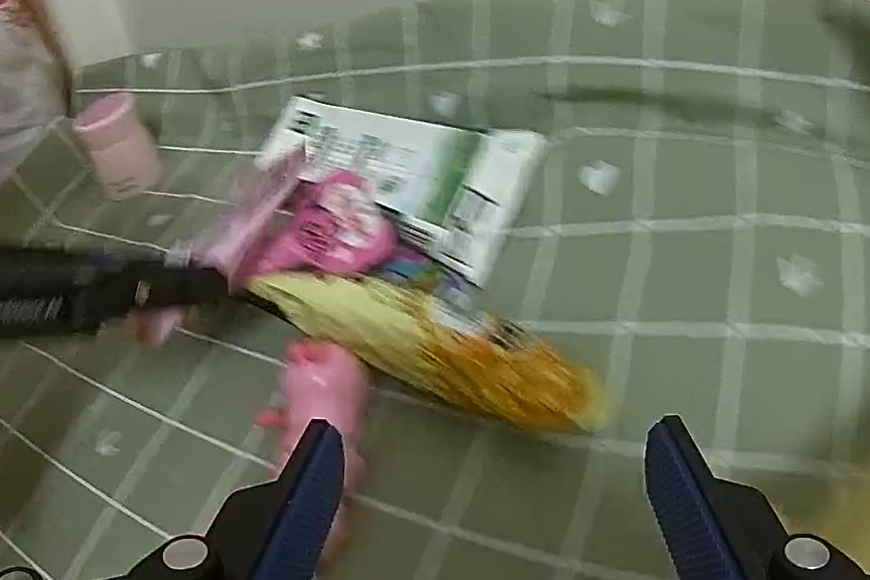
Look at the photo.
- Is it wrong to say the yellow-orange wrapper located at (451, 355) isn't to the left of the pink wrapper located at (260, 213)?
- No.
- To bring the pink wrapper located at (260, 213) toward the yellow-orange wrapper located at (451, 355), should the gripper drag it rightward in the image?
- Yes.
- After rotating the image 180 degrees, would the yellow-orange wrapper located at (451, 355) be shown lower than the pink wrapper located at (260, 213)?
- No.
